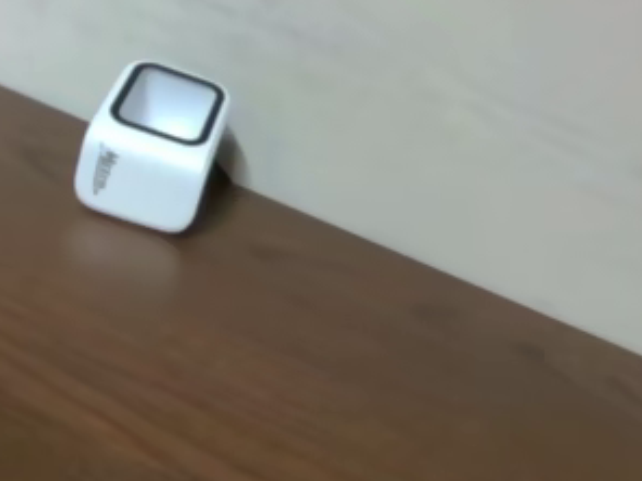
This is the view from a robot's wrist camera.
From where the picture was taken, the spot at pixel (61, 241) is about 18.1 in away.
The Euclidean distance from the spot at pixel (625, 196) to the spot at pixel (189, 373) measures 14.8 in.
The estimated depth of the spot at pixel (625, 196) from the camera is 22.0 in.
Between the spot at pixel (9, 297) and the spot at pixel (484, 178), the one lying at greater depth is the spot at pixel (484, 178).
